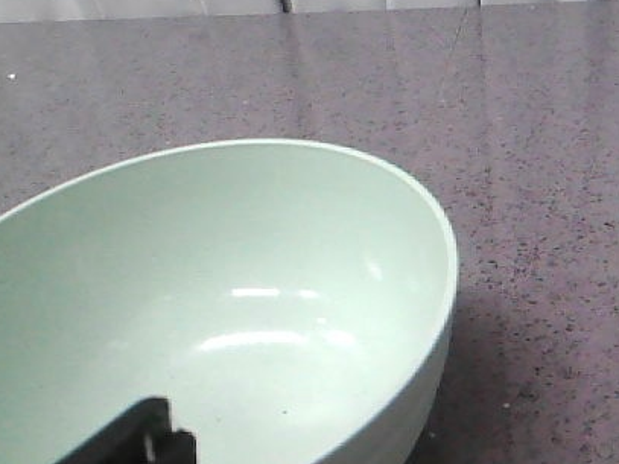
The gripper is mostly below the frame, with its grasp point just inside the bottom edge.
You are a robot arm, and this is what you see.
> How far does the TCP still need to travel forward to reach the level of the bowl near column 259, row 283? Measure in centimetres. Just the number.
23
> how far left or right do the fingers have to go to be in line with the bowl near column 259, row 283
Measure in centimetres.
left by 8
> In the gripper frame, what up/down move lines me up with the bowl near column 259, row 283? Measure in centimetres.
down by 7
